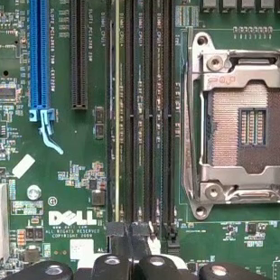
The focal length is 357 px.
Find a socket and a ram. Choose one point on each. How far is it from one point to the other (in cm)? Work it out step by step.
Socket: at (256, 126), depth ≈ 19.6 cm
Ram: at (116, 76), depth ≈ 19.1 cm
Offset across the image ≈ 8.2 cm
Depth offset = 19.6 - 19.1 = 0.5 cm
Straight-line distance = √(offset across the image² + depth offset²) = √(8.2² + 0.5²) = 8.2 cm
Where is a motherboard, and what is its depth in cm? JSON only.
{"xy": [12, 49], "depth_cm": 19.3}
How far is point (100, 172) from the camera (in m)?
0.198
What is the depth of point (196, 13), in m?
0.194
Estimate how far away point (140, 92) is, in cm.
19.4
